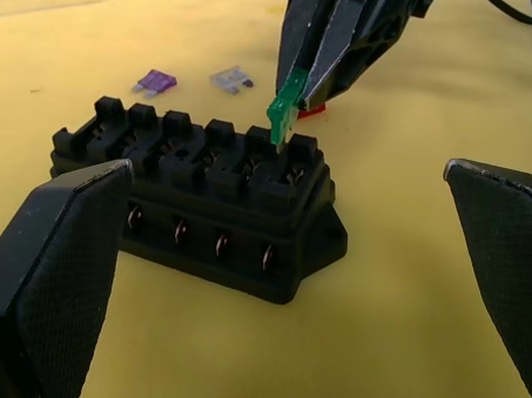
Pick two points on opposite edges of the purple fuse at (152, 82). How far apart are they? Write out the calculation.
Actual size: about 1.9 cm
Opposite edges: (135, 92), (167, 75)
Size in pixels = sqrt((167 - 135)^2 + (92 - 75)^2) = 36 px
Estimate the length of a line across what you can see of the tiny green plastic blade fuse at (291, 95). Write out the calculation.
Actual size: about 1.9 cm
Opposite edges: (271, 132), (305, 72)
Size in pixels = sqrt((305 - 271)^2 + (132 - 72)^2) = 69 px
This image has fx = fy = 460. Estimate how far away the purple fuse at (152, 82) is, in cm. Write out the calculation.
Depth = focal length * actual size / size in pixels = 460 * 1.9 / 36 = 24.3 cm
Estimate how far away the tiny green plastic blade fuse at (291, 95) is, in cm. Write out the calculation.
Depth = focal length * actual size / size in pixels = 460 * 1.9 / 69 = 12.7 cm
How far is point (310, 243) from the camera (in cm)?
13.9
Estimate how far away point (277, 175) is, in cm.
13.4
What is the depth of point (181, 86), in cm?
23.8
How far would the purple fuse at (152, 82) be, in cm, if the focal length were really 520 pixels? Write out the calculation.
Depth = focal length * actual size / size in pixels = 520 * 1.9 / 36 = 27.4 cm
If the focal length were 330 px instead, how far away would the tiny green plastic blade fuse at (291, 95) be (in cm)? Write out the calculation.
Depth = focal length * actual size / size in pixels = 330 * 1.9 / 69 = 9.1 cm
